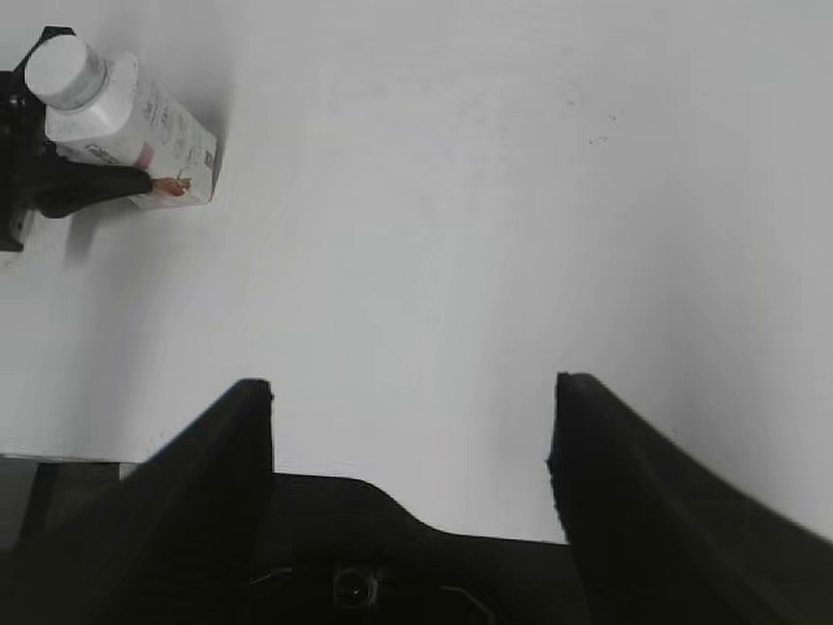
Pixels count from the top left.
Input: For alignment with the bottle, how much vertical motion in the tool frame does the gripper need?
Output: In the wrist camera image, the vertical offset of the bottle from the gripper's pointing line is 1.2cm up.
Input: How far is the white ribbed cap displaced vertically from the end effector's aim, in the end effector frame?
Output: In the gripper frame, the white ribbed cap's up/down displacement from the approach line is 3.6cm up.
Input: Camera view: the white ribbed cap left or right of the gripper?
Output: To line up with the white ribbed cap, the gripper must shift left.
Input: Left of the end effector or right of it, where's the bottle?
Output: To bring the tool in line with the bottle, nudge it left.
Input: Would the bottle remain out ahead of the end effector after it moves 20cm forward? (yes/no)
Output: Yes
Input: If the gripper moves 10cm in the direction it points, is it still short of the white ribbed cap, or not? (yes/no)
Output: Yes
